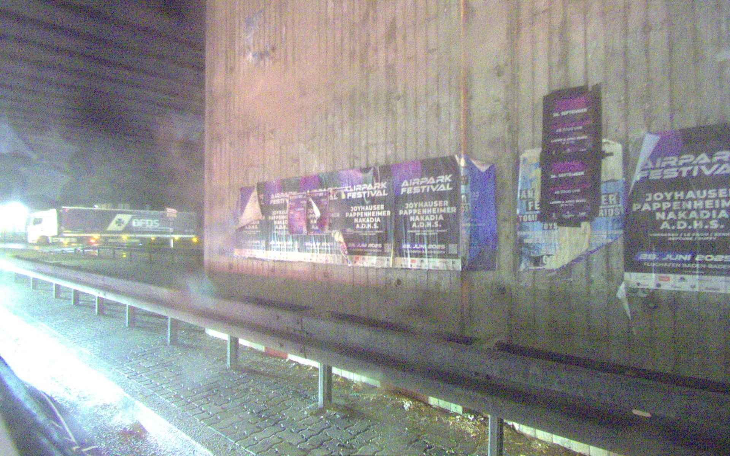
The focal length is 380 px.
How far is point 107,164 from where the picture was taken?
63.0 feet

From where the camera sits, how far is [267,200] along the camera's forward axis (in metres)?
4.15

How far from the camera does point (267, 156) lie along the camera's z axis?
13.8 feet

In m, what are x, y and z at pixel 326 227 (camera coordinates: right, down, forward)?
(-0.31, 0.01, 3.61)

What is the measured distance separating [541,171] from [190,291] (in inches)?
330

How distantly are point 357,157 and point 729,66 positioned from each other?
2388mm

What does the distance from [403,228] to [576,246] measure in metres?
1.24

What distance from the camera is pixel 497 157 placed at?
267cm

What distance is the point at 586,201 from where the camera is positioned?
226 cm

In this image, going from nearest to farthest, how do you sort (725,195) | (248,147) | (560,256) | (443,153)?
(725,195), (560,256), (443,153), (248,147)

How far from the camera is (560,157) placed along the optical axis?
2337 mm

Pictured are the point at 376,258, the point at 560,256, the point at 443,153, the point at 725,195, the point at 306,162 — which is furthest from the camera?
the point at 306,162

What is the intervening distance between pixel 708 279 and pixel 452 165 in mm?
1570

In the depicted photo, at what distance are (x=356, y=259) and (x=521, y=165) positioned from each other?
1557 mm

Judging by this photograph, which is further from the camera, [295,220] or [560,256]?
[295,220]

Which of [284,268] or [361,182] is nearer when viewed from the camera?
[361,182]

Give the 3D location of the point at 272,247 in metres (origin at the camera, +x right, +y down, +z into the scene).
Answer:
(-0.93, 0.22, 4.10)

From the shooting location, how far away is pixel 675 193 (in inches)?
79.1

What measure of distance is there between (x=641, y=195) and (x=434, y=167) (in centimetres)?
130

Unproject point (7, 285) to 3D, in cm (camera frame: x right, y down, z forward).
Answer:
(-936, 151, 1008)

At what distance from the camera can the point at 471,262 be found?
2.72 m

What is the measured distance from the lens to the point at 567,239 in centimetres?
234
